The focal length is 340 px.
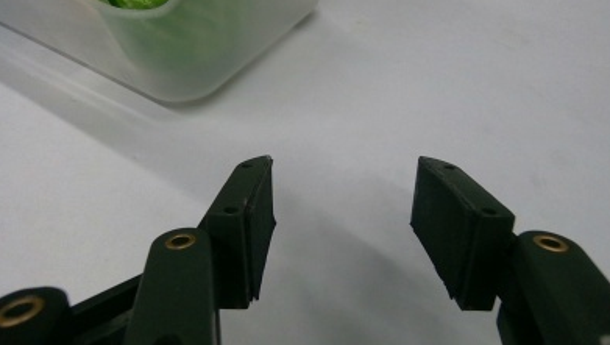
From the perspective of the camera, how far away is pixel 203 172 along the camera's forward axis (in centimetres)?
14.1

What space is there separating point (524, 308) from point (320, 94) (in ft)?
0.431

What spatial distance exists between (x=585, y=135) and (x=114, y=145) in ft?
0.709

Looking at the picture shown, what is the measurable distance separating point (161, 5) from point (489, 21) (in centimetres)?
20.2

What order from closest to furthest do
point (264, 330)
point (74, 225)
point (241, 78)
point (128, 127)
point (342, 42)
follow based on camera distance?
1. point (264, 330)
2. point (74, 225)
3. point (128, 127)
4. point (241, 78)
5. point (342, 42)

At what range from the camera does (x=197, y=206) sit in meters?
0.131

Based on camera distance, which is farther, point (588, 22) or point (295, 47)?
point (588, 22)

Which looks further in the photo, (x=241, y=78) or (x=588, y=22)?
(x=588, y=22)

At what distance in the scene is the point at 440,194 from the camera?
0.084 meters

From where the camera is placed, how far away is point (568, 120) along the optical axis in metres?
0.162

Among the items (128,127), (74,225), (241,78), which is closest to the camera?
(74,225)

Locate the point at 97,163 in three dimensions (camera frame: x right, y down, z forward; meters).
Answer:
(-0.087, -0.004, 0.144)

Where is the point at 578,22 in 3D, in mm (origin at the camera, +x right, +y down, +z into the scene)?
(182, -100, 219)

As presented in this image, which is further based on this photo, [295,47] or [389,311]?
[295,47]

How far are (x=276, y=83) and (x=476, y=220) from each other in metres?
0.131

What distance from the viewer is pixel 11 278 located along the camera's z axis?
4.49 inches

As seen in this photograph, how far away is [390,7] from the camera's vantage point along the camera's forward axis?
8.94 inches

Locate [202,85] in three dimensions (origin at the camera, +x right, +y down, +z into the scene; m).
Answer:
(-0.047, -0.040, 0.155)

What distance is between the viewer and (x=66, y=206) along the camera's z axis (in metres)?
0.131

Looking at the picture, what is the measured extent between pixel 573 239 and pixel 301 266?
4.02 inches

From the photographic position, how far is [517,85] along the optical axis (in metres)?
0.178

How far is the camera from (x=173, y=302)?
53 millimetres

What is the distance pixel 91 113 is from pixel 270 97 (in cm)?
8.5
